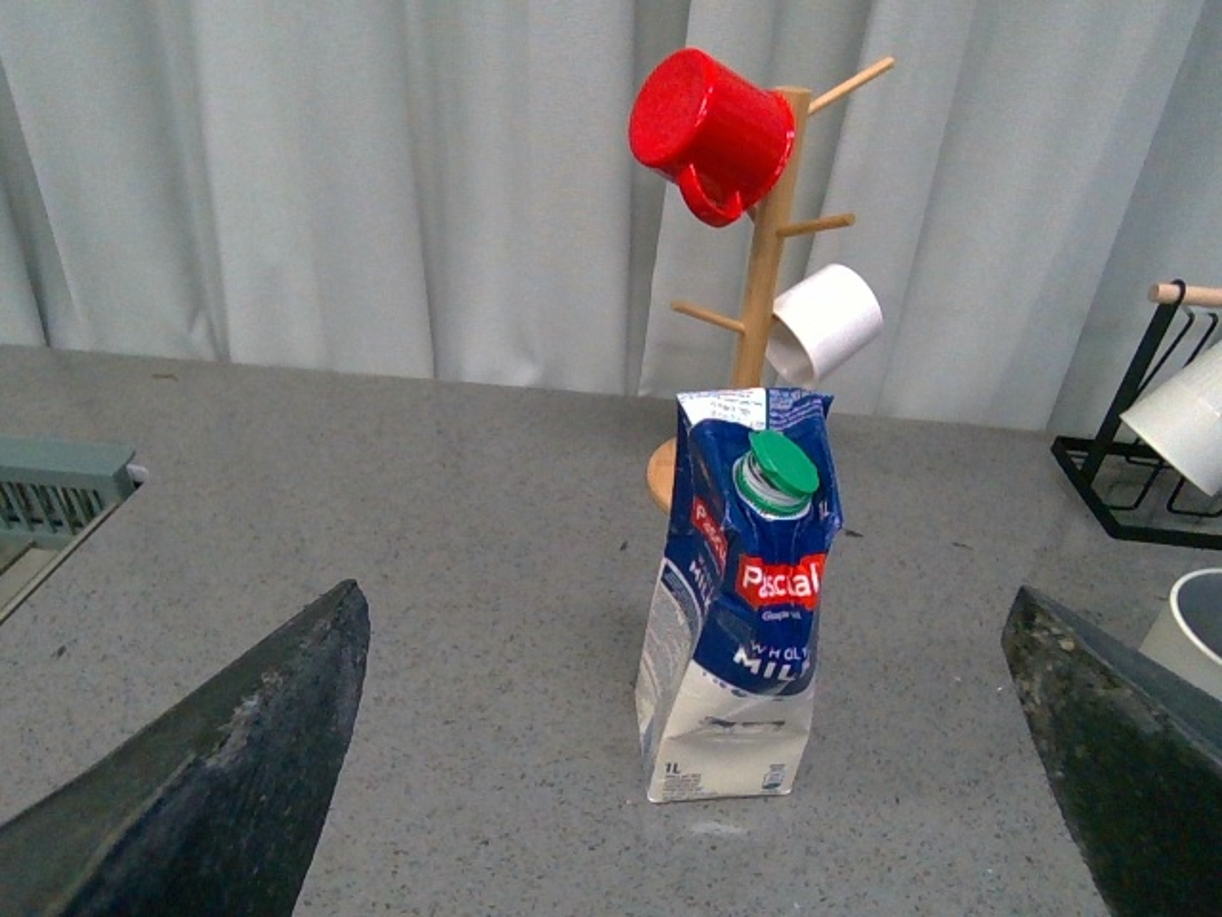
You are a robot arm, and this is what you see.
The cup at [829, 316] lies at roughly 0.522 metres from the camera.
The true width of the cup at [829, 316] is 0.085 metres.
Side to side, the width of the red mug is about 0.093 metres.
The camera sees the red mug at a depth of 0.404 metres.
